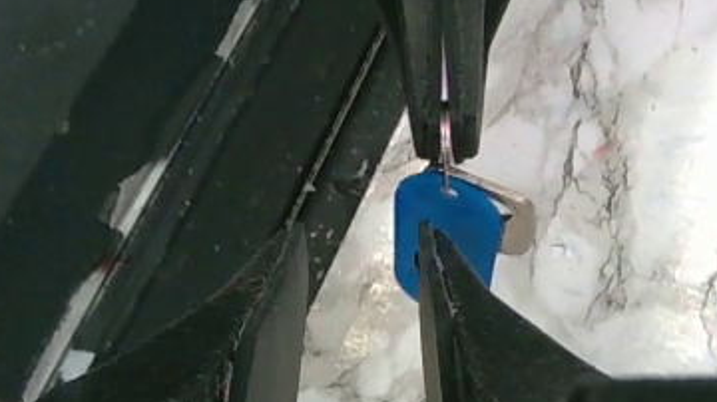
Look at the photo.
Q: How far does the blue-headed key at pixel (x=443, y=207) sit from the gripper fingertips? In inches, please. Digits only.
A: 0.7
